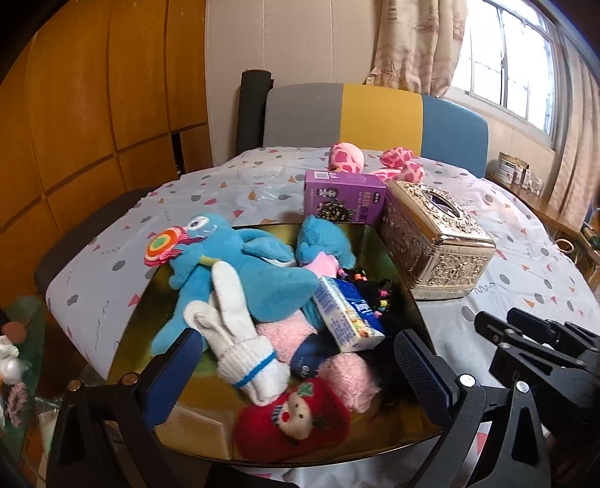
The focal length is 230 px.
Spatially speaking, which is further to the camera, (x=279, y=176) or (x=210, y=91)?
(x=210, y=91)

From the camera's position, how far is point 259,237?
256 millimetres

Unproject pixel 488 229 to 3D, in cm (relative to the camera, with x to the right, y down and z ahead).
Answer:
(47.9, -8.2, 42.9)

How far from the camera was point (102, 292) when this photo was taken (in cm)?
28.0

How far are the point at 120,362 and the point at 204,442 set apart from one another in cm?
11.1

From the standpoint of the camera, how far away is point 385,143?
88.0 cm

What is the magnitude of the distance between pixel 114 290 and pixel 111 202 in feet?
1.977

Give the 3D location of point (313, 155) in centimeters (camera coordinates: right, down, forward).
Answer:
(5.5, -37.7, 75.7)

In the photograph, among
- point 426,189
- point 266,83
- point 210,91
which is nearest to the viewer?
point 426,189

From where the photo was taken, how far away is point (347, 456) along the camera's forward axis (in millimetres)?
135

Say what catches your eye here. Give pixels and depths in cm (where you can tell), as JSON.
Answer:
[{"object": "blue plush", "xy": [244, 266], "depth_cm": 21.4}, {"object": "white sock", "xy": [240, 333], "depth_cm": 17.5}, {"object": "gold tray", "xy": [149, 300], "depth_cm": 22.2}, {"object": "purple carton", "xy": [343, 197], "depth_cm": 31.8}, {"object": "black beaded hair ties", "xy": [371, 289]}, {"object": "red doll-face sock", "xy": [293, 417], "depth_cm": 13.8}]

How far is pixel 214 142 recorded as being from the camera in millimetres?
1368

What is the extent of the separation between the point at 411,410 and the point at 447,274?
0.162 meters

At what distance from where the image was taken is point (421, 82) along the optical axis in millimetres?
788

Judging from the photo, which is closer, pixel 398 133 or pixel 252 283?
pixel 252 283

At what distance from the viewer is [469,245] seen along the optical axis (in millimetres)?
212

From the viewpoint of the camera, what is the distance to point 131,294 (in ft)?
0.929

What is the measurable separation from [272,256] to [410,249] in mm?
167
